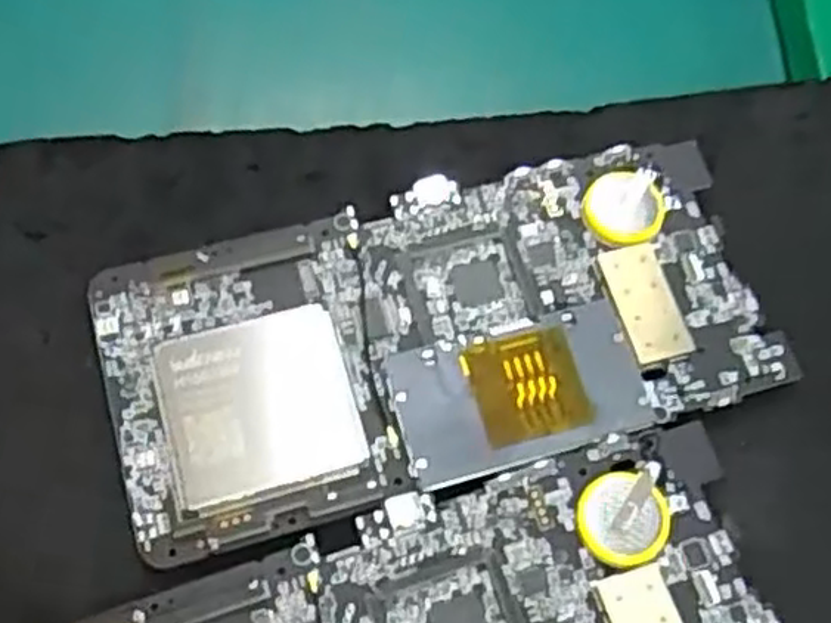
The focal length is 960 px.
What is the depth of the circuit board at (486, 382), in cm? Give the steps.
Opposite edges: (112, 427), (723, 253)
True size ≈ 15.1 cm
Size in the image = √((723 - 112)² + (427 - 253)²) = 635 px
Depth = focal length × true size / size in the image = 960 × 15.1 / 635 = 22.8 cm
